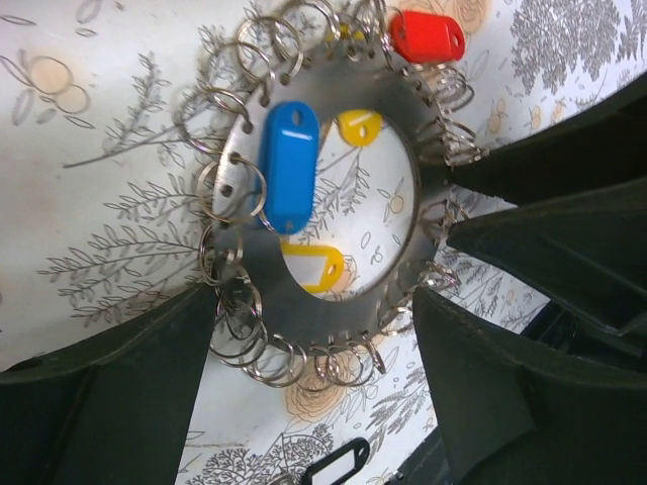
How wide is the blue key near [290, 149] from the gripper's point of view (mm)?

20 mm

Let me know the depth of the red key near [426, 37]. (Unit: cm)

17.7 cm

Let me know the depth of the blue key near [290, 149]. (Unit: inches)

5.6 in

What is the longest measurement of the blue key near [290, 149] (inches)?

1.9 in

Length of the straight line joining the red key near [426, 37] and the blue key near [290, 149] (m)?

0.090 m

